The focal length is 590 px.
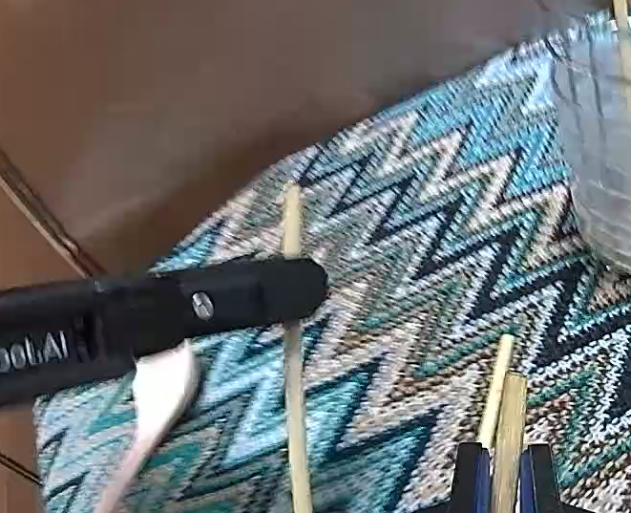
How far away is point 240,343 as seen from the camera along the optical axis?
317 millimetres

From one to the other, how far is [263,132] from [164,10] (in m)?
0.117

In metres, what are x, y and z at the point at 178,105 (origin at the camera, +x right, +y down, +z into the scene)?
(-0.098, -0.102, 0.390)

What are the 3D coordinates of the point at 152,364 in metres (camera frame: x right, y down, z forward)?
(-0.092, 0.056, 0.313)

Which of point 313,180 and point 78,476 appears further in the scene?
point 313,180

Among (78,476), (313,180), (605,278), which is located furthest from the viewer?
(313,180)

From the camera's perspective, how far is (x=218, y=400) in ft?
0.975

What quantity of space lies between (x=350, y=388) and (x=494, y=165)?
155 mm

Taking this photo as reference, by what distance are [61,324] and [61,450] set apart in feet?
0.896

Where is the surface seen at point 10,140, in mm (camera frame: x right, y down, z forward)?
(-221, -82, 370)

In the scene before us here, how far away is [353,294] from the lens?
30.4 centimetres

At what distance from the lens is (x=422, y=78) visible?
416 mm

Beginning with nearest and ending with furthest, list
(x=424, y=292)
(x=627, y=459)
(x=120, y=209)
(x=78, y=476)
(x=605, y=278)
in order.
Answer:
(x=627, y=459), (x=605, y=278), (x=424, y=292), (x=78, y=476), (x=120, y=209)

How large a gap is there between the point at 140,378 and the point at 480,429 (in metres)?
0.189

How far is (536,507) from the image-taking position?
9.1 cm

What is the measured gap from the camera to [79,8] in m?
0.328

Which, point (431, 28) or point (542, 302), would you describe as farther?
point (431, 28)

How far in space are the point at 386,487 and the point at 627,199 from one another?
6.06 inches

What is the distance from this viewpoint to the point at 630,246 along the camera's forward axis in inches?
8.92

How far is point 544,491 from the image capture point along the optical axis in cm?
9.4

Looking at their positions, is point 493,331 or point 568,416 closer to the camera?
point 568,416

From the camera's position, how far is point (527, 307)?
256 mm

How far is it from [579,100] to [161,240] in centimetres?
34.3
